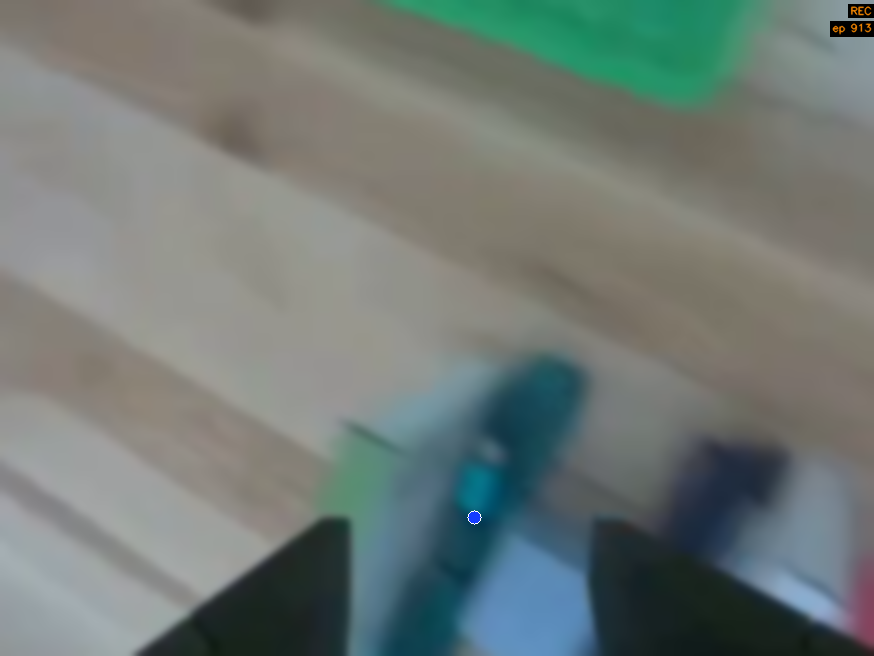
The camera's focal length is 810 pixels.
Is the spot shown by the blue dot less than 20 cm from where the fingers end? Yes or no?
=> yes
